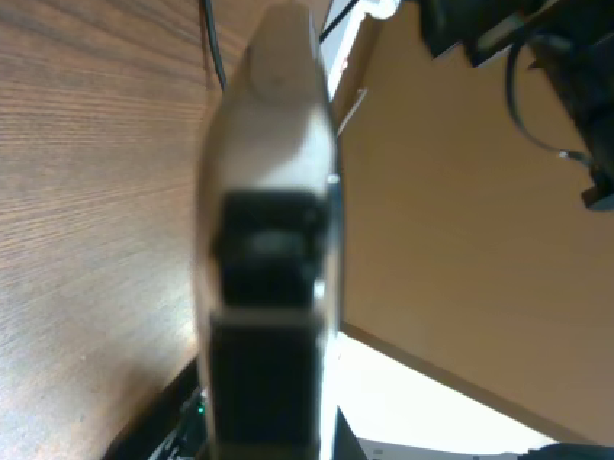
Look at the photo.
> Which sits further from the lens, the point at 534,346 or the point at 95,305?
a: the point at 534,346
b: the point at 95,305
a: the point at 534,346
> How far back from the lens is the point at 173,308?
a: 64 cm
b: 39 cm
c: 24 cm
b: 39 cm
> Note to self: check how much farther the point at 547,240 is from the camera than the point at 195,141.
a: 23 cm
b: 34 cm
c: 80 cm
d: 52 cm
d: 52 cm
> How far does the camera sit from the point at 510,367?
a: 42 cm
b: 90 cm
c: 62 cm
d: 132 cm
b: 90 cm
> Does the point at 83,399 fall at a range of less than 20 cm from the camera?
a: Yes
b: No
b: No
